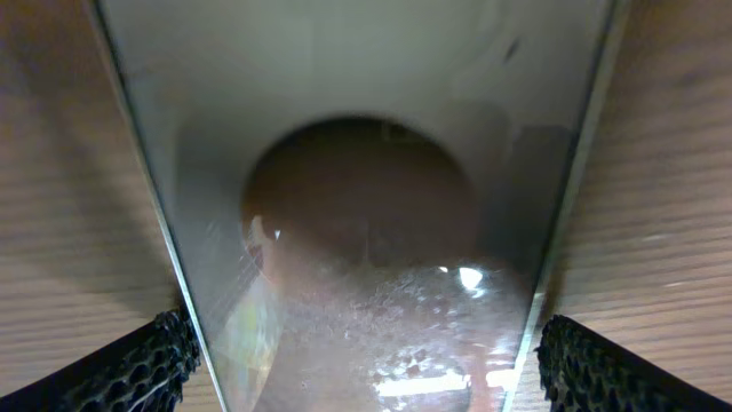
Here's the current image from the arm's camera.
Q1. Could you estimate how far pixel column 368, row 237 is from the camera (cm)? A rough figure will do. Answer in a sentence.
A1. From the lens, pixel column 368, row 237 is about 8 cm away.

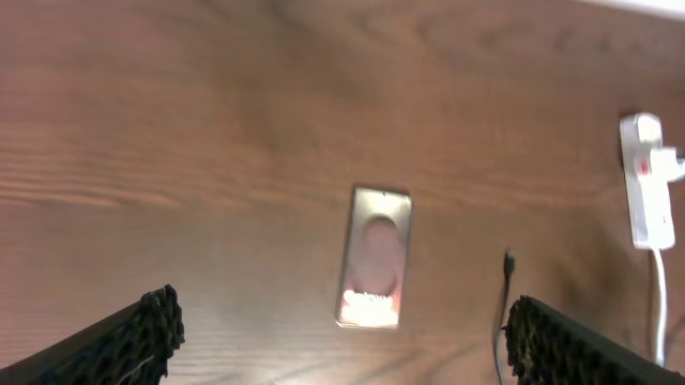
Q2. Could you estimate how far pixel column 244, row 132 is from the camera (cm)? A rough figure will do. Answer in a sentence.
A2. From the lens, pixel column 244, row 132 is about 41 cm away.

